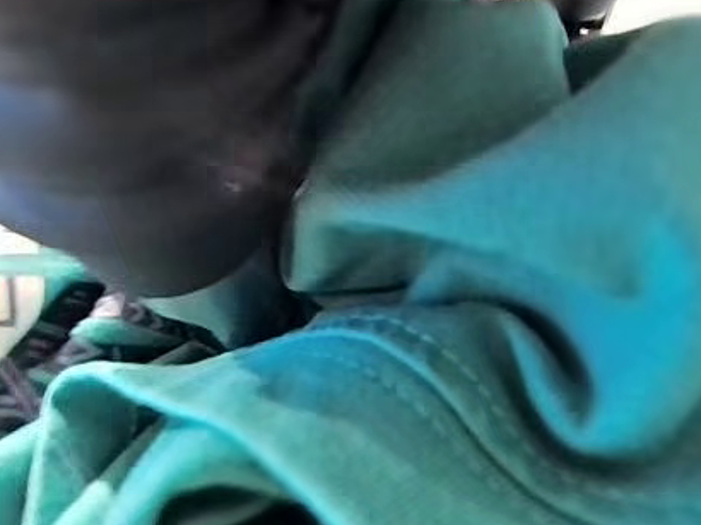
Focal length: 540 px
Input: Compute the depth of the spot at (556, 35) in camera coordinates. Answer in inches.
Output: about 2.8 in
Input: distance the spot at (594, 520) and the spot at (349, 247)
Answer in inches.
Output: about 1.7 in
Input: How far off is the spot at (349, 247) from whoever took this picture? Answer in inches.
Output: about 2.8 in
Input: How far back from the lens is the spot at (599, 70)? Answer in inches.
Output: about 2.7 in
